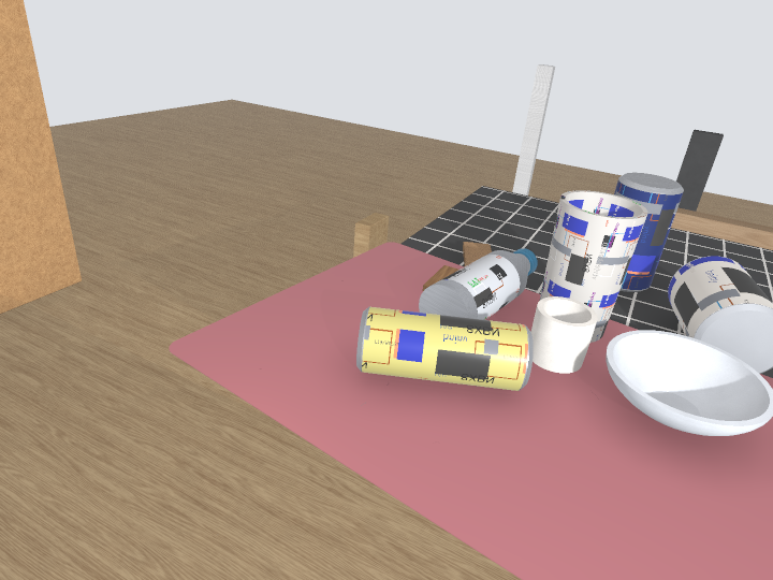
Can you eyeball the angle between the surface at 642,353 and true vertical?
42°
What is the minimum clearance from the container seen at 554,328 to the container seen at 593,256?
0.008 m
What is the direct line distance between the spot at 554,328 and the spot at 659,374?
0.101 m
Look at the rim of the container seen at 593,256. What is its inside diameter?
0.066 m
